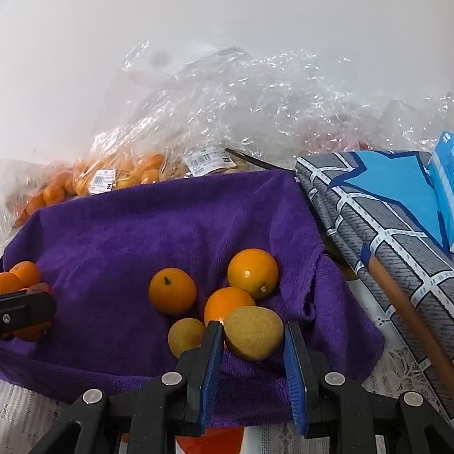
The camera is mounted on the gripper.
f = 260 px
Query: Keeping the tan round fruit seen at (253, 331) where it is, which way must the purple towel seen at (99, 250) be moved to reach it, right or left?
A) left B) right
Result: B
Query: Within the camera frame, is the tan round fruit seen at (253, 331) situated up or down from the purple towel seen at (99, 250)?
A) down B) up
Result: A
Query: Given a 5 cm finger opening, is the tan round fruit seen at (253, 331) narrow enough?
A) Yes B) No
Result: A
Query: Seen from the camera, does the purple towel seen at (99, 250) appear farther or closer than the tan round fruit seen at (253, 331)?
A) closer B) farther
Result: B
